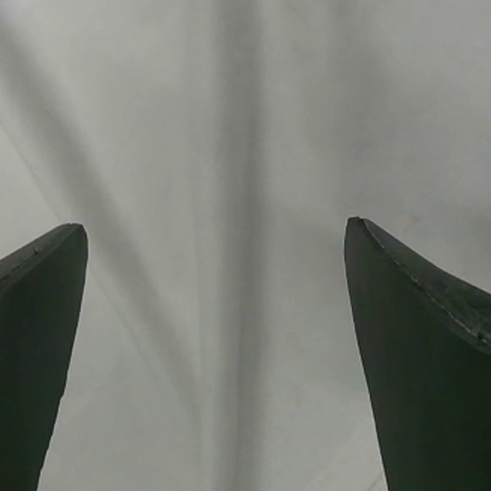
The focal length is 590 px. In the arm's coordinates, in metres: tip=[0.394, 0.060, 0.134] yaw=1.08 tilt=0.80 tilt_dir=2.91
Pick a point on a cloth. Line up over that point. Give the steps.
Cloth: at (207, 27)
Going straight down, the gripper lands at: (288, 178)
Offset right in the picture ≈ -0.032 m
Offset up in the picture ≈ 0.062 m
Picture right, in the arm's axes = (cos(yaw), sin(yaw)) = (cos(1.08), sin(1.08)) = (0.471, 0.882)
Picture up, in the arm's axes = (-sin(yaw), cos(yaw)) = (-0.882, 0.471)
Move = offset right × picture right + offset up × picture up = -0.032 × (0.471, 0.882) + 0.062 × (-0.882, 0.471) = (-0.070, 0.001) m
New position = tip + move = (0.394, 0.060) + (-0.070, 0.001) = (0.324, 0.061) m
Length of the move = √((-0.070)² + 0.001²) = 0.070 m
Lined up to begin with (within 0.02 m)? 0.070 ≥ 0.02, so no
